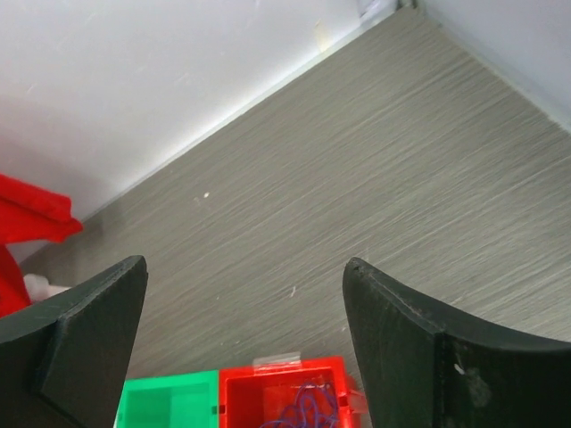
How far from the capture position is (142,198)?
2.047 feet

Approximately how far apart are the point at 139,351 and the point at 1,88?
393 mm

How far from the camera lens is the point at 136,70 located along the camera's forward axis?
52.9cm

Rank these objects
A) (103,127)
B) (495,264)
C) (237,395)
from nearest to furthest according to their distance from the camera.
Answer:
(237,395), (495,264), (103,127)

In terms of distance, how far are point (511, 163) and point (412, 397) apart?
1.324 feet

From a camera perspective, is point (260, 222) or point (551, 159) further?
point (260, 222)

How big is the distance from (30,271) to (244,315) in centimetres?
45.9

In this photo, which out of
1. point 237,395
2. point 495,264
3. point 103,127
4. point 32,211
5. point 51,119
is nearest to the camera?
point 237,395

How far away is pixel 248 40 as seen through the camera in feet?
1.847

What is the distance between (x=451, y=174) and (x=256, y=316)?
273 millimetres

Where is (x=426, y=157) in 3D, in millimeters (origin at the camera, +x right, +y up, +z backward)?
(162, 65, -462)

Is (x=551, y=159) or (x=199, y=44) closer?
(x=551, y=159)

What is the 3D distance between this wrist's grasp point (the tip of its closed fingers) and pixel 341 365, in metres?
0.214

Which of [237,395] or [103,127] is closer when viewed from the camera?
[237,395]

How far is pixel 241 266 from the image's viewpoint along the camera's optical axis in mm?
494

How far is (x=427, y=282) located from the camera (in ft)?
1.320

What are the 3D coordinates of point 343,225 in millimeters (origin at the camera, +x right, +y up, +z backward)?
(68, -13, -465)

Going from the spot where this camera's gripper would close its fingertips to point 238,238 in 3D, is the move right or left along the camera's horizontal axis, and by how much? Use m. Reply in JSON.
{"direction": "left", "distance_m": 0.047}

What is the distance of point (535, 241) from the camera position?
1.256 ft

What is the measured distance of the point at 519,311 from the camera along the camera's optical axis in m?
0.362

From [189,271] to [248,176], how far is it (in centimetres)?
15.9

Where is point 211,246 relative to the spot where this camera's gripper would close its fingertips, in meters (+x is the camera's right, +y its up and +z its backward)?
(-0.087, -0.025, -0.378)

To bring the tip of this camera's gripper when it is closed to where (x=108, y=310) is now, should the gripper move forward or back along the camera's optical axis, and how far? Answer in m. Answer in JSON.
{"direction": "back", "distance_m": 0.042}

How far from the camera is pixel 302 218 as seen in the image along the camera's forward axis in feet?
1.613

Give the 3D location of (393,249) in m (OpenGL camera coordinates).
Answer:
(0.116, -0.038, -0.430)

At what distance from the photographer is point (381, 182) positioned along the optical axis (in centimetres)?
47.1

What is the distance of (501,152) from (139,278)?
41.8 centimetres
